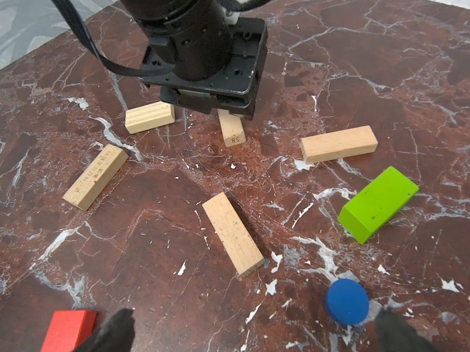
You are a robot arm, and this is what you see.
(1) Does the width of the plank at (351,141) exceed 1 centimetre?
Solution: yep
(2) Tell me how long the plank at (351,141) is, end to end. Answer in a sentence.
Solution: The actual length of the plank at (351,141) is close to 7.9 centimetres.
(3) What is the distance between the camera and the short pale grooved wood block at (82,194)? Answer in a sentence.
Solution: Seen from the camera, the short pale grooved wood block at (82,194) lies at a depth of 26.3 centimetres.
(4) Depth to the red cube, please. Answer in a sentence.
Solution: The distance between the lens and the red cube is 19.7 centimetres.
